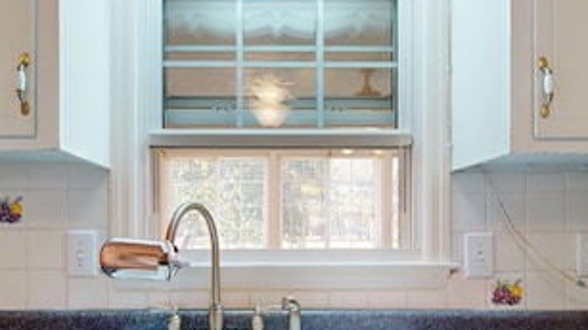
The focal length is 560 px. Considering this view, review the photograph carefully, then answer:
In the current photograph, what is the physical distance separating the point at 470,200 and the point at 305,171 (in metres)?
0.44

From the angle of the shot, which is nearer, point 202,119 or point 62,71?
point 62,71

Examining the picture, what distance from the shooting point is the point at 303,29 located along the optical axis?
1.60m

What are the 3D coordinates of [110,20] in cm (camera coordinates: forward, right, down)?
(148, -48, -37)

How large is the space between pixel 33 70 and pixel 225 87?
58cm

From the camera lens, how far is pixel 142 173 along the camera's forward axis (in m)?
1.49

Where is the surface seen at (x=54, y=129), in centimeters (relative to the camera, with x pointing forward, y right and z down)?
(109, -47, -7)

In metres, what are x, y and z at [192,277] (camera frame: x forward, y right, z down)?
(1.40, -0.26, 0.29)

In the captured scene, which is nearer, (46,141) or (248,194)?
(46,141)

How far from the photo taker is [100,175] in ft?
4.69

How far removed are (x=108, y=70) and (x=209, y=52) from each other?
0.28m

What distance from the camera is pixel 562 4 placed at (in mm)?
1159

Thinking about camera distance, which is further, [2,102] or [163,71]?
[163,71]

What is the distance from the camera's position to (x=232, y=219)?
4.96ft

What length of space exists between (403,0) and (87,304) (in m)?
1.16

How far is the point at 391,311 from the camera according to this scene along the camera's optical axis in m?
1.38

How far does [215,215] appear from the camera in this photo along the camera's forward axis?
152cm

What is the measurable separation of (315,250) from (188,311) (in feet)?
1.24

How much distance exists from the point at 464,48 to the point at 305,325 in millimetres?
768

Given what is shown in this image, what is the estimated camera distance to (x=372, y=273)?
143 centimetres

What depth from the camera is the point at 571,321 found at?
140 centimetres
